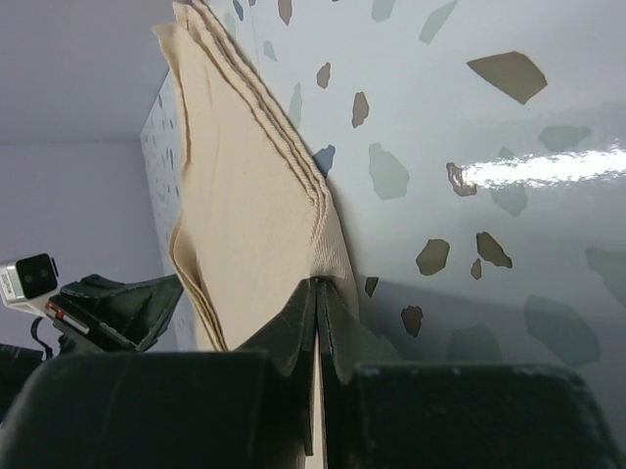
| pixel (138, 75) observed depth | 37.5 cm |
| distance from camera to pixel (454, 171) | 9.3 cm |
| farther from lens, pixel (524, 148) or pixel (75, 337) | pixel (75, 337) |
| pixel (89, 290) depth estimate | 38.6 cm |
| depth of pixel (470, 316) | 9.6 cm |
